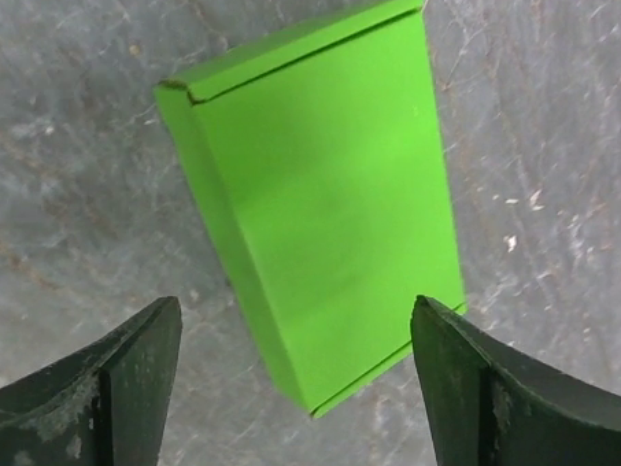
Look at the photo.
Tell me the distance from the viewpoint to point (235,18). Round it. Say it as you would aloud. Answer: Six inches
Need depth of point (230,2) from the camera. Round it. Say it as you would aloud. Answer: Six inches
What's the 3D distance the box located at (325,188) to point (19,150)? Round it. Say it as you would aloud. Answer: Three inches
Point (617,15) vs the box located at (325,188): is the first one farther from the camera? Answer: Yep
